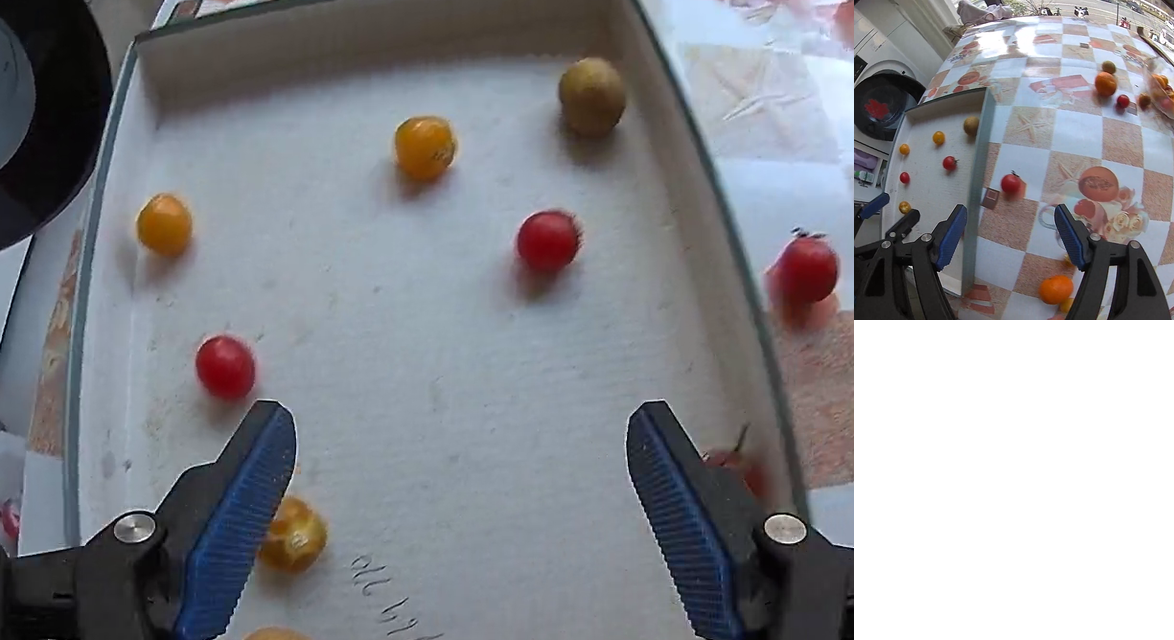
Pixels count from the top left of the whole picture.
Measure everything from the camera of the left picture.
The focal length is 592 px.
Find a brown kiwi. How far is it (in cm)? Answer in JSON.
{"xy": [591, 95], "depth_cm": 20.0}
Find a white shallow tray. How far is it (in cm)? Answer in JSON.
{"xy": [685, 138], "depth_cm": 18.8}
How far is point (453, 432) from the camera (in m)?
0.173
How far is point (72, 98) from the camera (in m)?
0.483
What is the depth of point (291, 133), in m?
0.222
